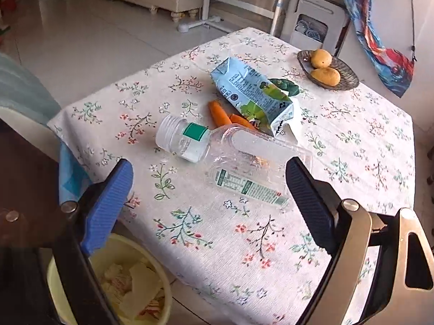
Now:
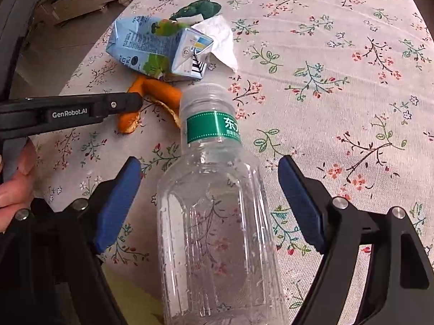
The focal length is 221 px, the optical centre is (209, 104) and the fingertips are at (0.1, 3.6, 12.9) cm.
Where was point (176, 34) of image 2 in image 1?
[281, 101]
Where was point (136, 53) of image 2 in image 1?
[238, 92]
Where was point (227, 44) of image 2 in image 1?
[297, 123]
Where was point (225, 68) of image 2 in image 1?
[292, 138]
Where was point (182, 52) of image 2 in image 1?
[282, 116]
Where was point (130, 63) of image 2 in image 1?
[230, 97]
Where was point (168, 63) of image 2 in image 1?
[266, 117]
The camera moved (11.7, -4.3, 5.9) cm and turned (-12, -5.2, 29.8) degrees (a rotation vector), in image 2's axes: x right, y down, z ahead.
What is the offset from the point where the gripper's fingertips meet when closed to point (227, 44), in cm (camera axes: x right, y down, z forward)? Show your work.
Same point in image 1: (297, 123)
Lens distortion: too large to triangulate
Depth by eye ~ 22.4 cm
Right of the camera = (x - centre x) * depth / focal length = (227 - 209) * 22.4 / 221 = 1.8 cm
Down from the camera = (y - centre y) * depth / focal length = (44 - 104) * 22.4 / 221 = -6.1 cm
From the fingertips = (right, down, depth) - fingertips = (1.8, -6.1, 22.4) - (0.1, 3.6, 12.9) = (1.7, -9.7, 9.5) cm
Would the fingertips close on that exact spot? no
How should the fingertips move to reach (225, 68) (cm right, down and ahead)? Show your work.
Same point in image 1: (292, 138)
Lens distortion: too large to triangulate
Depth by eye ~ 21.6 cm
Right of the camera = (x - centre x) * depth / focal length = (225 - 209) * 21.6 / 221 = 1.6 cm
Down from the camera = (y - centre y) * depth / focal length = (68 - 104) * 21.6 / 221 = -3.5 cm
From the fingertips = (right, down, depth) - fingertips = (1.6, -3.5, 21.6) - (0.1, 3.6, 12.9) = (1.5, -7.1, 8.7) cm
Would the fingertips close on that exact spot? no
